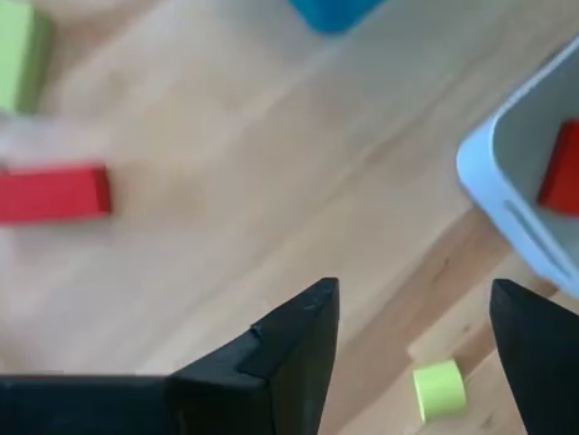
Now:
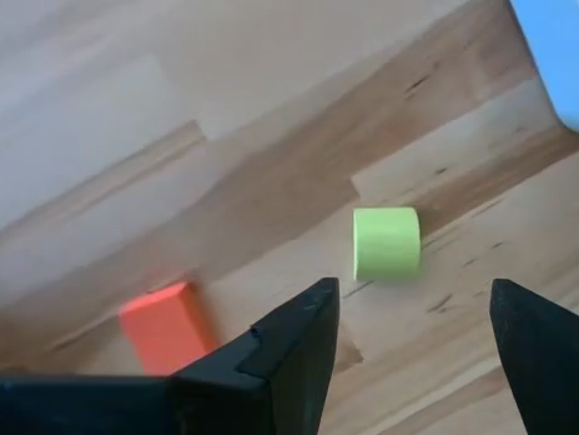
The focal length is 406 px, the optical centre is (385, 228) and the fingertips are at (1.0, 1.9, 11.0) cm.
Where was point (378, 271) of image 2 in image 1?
[439, 413]
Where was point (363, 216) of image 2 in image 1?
[420, 375]
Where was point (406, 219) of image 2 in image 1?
[449, 370]
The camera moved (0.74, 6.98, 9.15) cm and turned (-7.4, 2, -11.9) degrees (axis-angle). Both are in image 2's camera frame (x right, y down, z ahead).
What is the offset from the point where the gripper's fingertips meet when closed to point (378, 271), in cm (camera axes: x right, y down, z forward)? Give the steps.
Same point in image 1: (439, 413)
Lens distortion: small
Corrected for the turn = (439, 413) rotated by (7.4, -2, 11.9) degrees = (390, 358)
Shift in y = 358 - 271 = 87 px
Pixels from centre = 358 - 228 = 130 px
Depth = (focal length × move down - pixels from centre × move ahead) / shift = (406 × 6.98 - 130 × 9.15) / 87 = (2833.88 - 1189.5) / 87 = 1644.38 / 87 = 18.9 cm
Right of the camera = (x - centre x) × depth / focal length = (378 - 385) × 18.9 / 406 = -0.3 cm
Down from the camera = (y - centre y) × depth / focal length = (271 - 228) × 18.9 / 406 = 2.0 cm
From the fingertips = (right, down, depth) - fingertips = (-0.3, 2.0, 18.9) - (1.0, 1.9, 11.0) = (-1.3, 0.1, 7.9) cm
Between the fingers? no
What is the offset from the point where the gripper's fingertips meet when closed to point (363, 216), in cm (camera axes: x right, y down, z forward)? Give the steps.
Same point in image 1: (420, 375)
Lens distortion: small
Corrected for the turn = (420, 375) rotated by (7.4, -2, 11.9) degrees = (380, 321)
Shift in y = 321 - 216 = 105 px
Pixels from centre = 321 - 228 = 93 px
Depth = (focal length × move down - pixels from centre × move ahead) / shift = (406 × 6.98 - 93 × 9.15) / 105 = (2833.88 - 850.95) / 105 = 1982.93 / 105 = 18.9 cm
Right of the camera = (x - centre x) × depth / focal length = (363 - 385) × 18.9 / 406 = -1.0 cm
Down from the camera = (y - centre y) × depth / focal length = (216 - 228) × 18.9 / 406 = -0.6 cm
From the fingertips = (right, down, depth) - fingertips = (-1.0, -0.6, 18.9) - (1.0, 1.9, 11.0) = (-2.0, -2.5, 7.9) cm
Between the fingers? no
